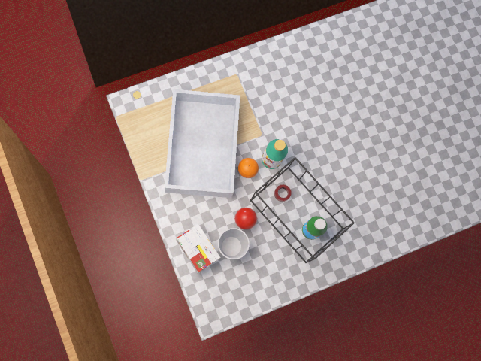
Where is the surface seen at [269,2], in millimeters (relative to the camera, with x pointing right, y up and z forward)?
(114, 697, 2656)

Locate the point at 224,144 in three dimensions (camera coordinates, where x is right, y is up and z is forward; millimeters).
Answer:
(-49, 109, 2068)

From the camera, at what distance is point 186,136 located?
206.2 cm

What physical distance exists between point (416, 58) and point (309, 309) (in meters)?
1.072

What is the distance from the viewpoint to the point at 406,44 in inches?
86.52

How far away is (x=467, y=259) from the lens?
278.3cm

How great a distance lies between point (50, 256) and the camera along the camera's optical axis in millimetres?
1854

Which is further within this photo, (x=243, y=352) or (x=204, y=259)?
(x=243, y=352)

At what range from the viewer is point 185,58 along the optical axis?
9.341ft

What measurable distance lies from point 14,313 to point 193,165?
1045mm

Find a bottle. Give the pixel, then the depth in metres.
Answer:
(314,228), 1.928 metres

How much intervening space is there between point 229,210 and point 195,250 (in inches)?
6.88

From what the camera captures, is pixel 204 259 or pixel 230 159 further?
pixel 230 159

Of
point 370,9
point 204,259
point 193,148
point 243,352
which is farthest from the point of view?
point 243,352

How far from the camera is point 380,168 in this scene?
2.103m

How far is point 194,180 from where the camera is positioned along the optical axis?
80.19 inches

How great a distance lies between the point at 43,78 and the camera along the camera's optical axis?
9.093ft

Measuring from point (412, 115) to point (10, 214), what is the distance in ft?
5.132
